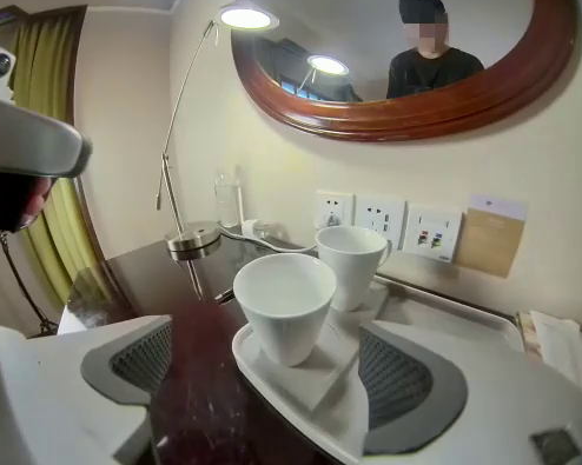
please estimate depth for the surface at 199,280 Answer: 31.7 centimetres
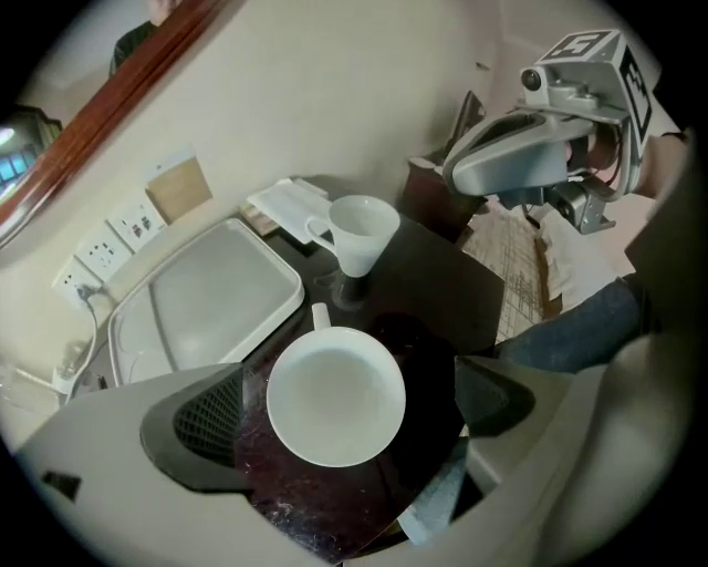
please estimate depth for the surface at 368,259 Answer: 20.4 centimetres
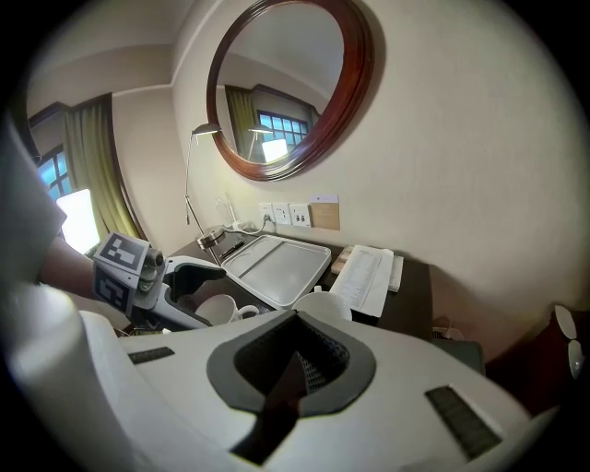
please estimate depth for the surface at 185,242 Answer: 115.2 centimetres
